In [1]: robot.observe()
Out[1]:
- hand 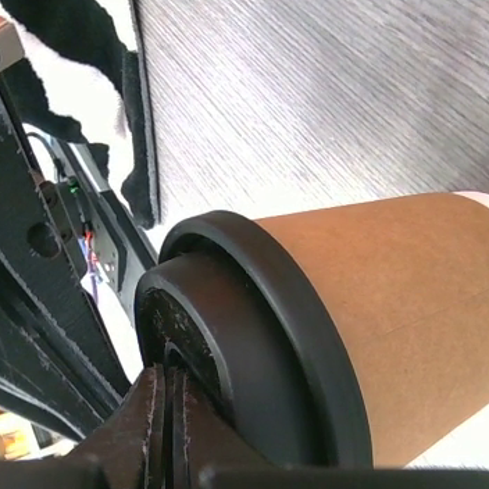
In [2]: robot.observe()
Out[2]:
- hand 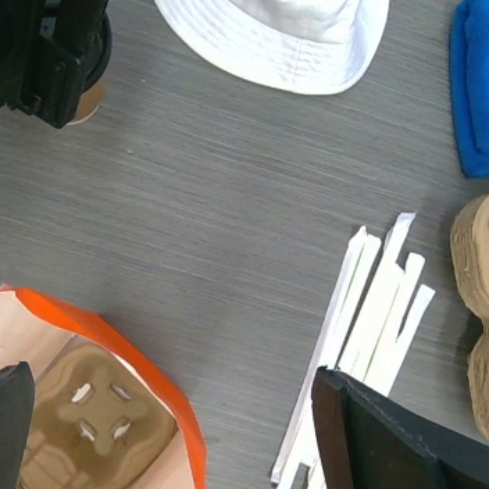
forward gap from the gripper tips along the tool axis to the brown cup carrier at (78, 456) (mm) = 112
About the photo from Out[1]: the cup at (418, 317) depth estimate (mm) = 121
